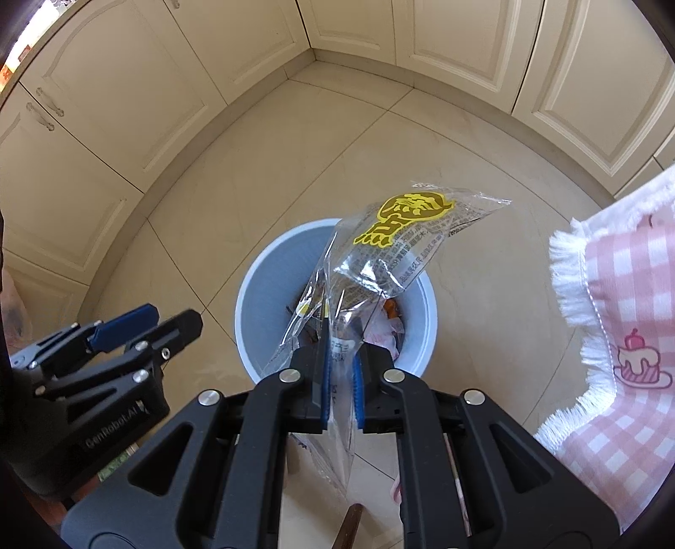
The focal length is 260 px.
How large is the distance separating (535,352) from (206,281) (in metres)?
0.846

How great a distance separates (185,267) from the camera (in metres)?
0.667

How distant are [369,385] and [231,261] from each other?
63.7 cm

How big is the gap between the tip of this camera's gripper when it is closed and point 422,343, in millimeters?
178

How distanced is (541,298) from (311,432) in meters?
0.640

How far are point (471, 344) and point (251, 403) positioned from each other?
538 millimetres

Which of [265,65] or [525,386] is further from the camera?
[265,65]

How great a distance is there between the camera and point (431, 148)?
0.652m

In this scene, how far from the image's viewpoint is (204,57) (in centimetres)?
55.5

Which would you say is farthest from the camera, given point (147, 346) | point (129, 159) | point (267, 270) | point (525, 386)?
point (129, 159)

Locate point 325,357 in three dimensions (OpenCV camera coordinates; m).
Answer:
(-0.005, 0.036, 0.093)

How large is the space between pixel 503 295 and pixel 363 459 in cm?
47.5

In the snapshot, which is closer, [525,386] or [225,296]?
[525,386]

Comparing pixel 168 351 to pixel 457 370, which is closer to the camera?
pixel 168 351

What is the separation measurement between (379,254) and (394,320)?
1.157 feet

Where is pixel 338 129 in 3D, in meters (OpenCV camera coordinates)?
(-0.002, -0.398, 0.728)

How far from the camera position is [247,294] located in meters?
0.319

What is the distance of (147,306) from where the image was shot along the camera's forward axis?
0.469 feet

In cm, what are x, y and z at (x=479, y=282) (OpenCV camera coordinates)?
(31.2, 4.9, 52.1)

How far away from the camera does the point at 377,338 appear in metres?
0.423

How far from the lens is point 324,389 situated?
0.255ft

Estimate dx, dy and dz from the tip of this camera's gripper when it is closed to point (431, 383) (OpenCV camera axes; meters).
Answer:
(0.191, 0.219, 0.344)

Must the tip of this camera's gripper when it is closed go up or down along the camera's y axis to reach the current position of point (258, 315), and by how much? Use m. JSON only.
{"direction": "down", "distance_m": 0.040}

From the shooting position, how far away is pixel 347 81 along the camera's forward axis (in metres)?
0.813

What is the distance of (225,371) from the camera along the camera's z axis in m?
0.552

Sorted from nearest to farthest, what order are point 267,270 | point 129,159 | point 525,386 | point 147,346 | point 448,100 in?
point 147,346 < point 267,270 < point 525,386 < point 129,159 < point 448,100

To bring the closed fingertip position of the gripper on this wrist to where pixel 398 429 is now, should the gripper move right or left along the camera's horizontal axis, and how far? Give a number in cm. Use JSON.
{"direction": "right", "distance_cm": 1.7}
